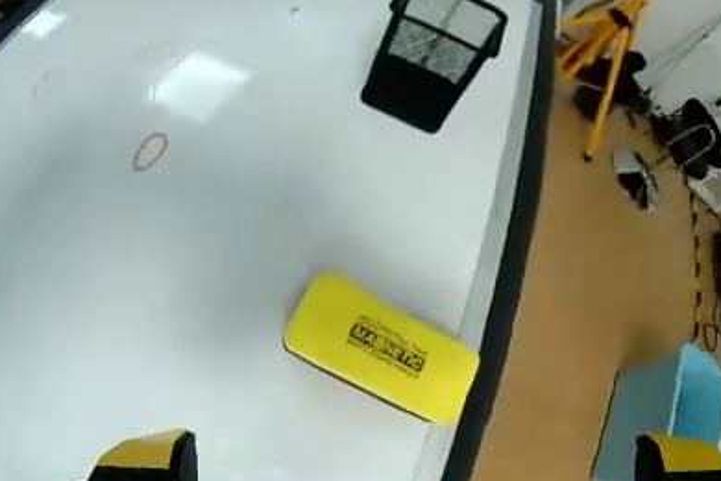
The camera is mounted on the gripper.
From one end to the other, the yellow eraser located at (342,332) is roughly 10.7 cm.
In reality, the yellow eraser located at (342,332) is 4.8 cm wide.
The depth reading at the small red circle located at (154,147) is 22.4 cm.
